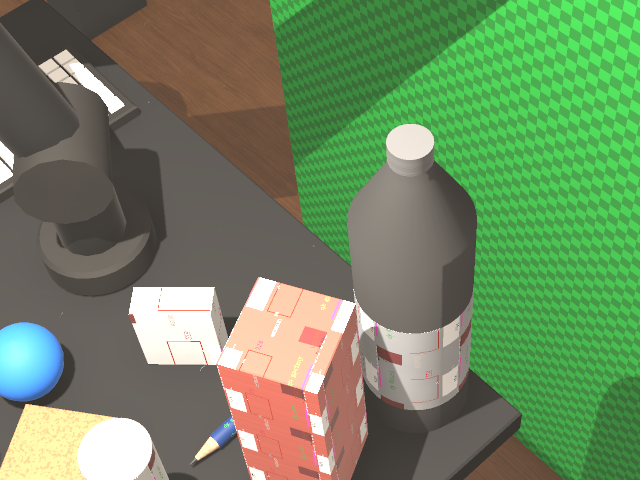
Prompt: What's the depth of the ball at pixel (28, 361) in this frame, in mm?
Response: 929

Prompt: What's the depth of the bottle at pixel (413, 285) in this frame, in mm?
Response: 755

Prompt: What's the depth of the box at pixel (178, 324) in this frame, in mm?
Response: 931

Prompt: What's the depth of the spot at pixel (433, 342) in this frame, in mm?
Response: 817

